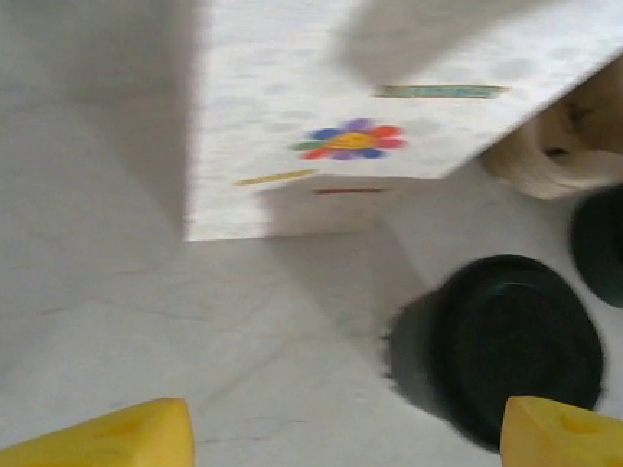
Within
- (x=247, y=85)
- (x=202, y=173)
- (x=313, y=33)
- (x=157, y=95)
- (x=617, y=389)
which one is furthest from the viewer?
(x=617, y=389)

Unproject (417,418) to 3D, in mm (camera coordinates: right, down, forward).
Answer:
(65, 114, 348)

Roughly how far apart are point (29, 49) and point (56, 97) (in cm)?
3.4

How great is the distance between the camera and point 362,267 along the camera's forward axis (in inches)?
14.18

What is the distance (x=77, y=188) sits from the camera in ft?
1.08

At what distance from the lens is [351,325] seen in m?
0.35

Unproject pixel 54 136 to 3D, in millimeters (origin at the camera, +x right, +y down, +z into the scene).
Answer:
(-149, -57, 333)

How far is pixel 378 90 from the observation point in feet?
0.54

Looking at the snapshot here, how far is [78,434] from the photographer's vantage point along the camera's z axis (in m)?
0.08

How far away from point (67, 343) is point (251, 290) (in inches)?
4.07

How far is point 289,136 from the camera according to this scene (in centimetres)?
19.1

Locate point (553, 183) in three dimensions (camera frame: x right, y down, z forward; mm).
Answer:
(143, -29, 326)

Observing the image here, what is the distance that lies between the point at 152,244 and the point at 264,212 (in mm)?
83

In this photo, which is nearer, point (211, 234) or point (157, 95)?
point (211, 234)

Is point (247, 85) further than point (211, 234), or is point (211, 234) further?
point (211, 234)

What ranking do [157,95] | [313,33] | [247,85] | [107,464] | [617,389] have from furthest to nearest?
1. [617,389]
2. [157,95]
3. [247,85]
4. [313,33]
5. [107,464]

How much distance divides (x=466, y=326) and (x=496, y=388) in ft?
0.09

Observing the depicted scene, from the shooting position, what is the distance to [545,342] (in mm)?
245

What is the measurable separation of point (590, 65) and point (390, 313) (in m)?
0.23

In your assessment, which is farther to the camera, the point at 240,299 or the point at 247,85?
the point at 240,299

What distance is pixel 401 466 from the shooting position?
34.0 centimetres

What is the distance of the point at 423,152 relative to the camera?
8.57 inches

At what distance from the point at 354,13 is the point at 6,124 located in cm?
27.6
